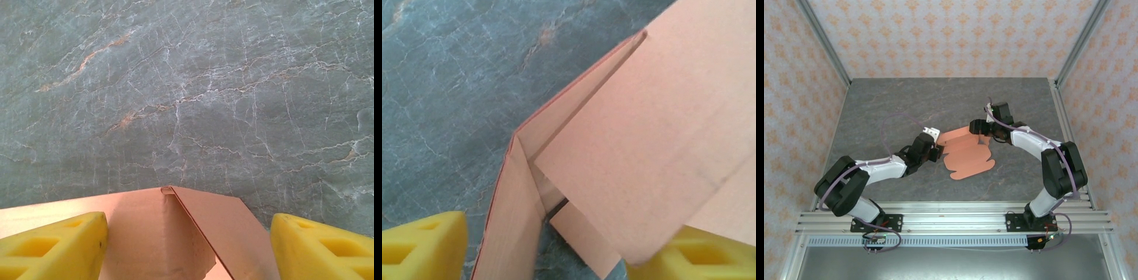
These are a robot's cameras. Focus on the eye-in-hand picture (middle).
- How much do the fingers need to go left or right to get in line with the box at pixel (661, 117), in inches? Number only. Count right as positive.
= 1.2
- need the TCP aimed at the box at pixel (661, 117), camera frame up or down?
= up
